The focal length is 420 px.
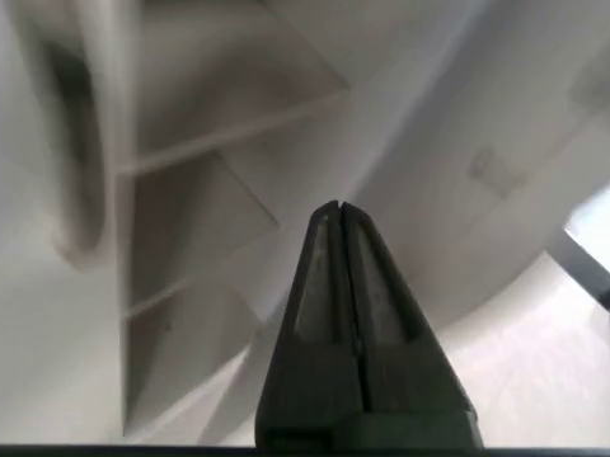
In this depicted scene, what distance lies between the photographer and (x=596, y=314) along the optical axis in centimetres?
118.6

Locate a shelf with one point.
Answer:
(219, 133)

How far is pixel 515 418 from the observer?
0.96 meters

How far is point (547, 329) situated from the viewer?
43.92 inches

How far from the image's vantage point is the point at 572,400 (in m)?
0.99

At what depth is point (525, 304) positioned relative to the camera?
3.851 feet

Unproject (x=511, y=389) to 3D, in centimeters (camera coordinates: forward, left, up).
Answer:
(98.4, -49.5, -38.5)

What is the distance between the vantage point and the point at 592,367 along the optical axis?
1062mm

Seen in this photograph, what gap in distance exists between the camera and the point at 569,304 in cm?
119.2

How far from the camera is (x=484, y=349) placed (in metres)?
1.04

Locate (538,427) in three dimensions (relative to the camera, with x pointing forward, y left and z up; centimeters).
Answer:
(94.6, -53.9, -46.0)
